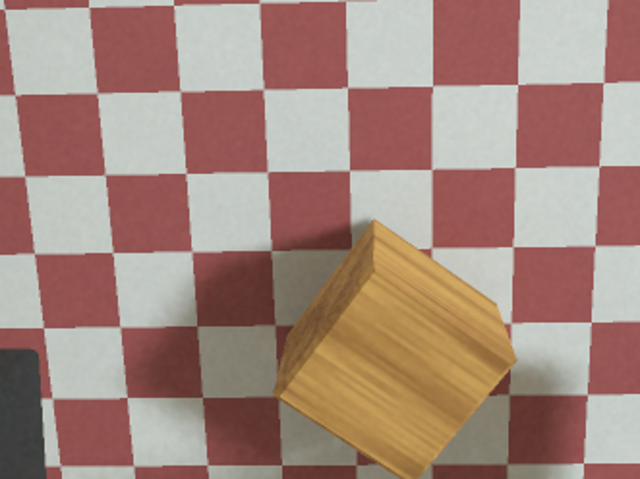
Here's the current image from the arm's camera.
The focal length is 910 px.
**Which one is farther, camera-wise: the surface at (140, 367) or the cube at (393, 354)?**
the surface at (140, 367)

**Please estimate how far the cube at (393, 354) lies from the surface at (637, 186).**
1.9 inches

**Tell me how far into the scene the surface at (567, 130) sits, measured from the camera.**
5.4 inches

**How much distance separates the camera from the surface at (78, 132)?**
5.6 inches

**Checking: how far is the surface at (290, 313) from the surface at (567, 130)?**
2.1 inches

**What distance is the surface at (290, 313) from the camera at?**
5.8 inches

